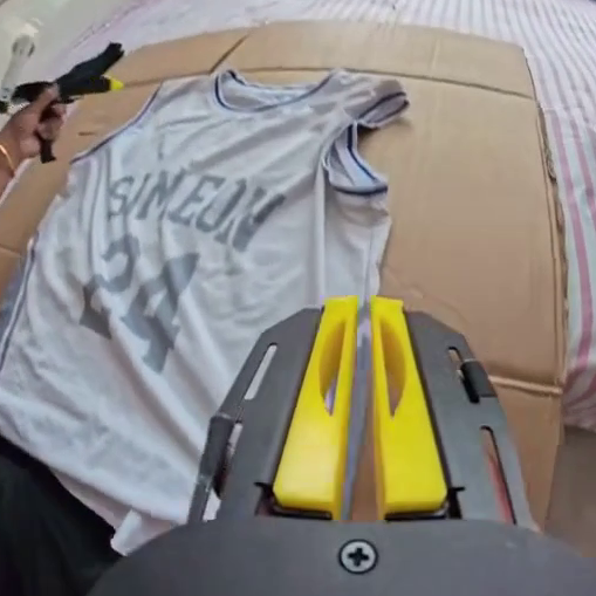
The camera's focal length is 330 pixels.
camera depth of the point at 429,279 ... 36 cm
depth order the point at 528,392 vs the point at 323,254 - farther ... the point at 323,254
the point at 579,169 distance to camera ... 41 cm
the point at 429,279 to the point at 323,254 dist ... 13 cm
